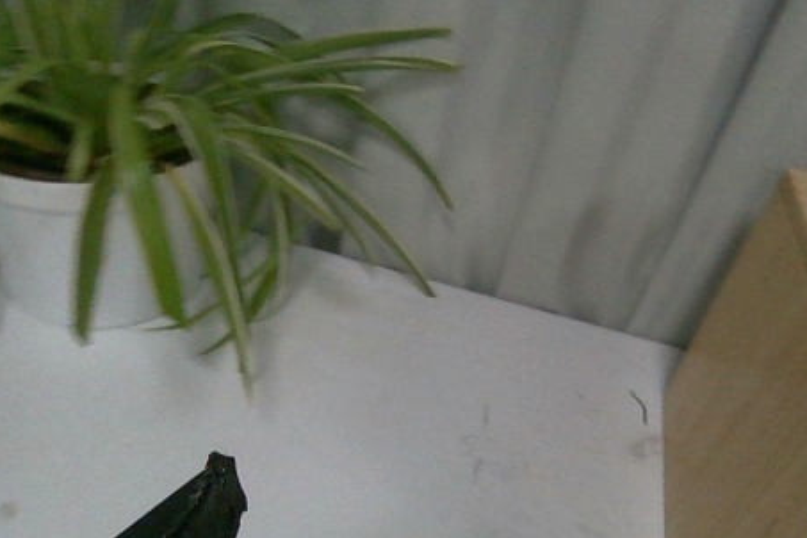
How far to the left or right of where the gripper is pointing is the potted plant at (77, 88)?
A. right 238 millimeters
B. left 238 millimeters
B
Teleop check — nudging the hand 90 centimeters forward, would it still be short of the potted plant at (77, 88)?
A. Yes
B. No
B
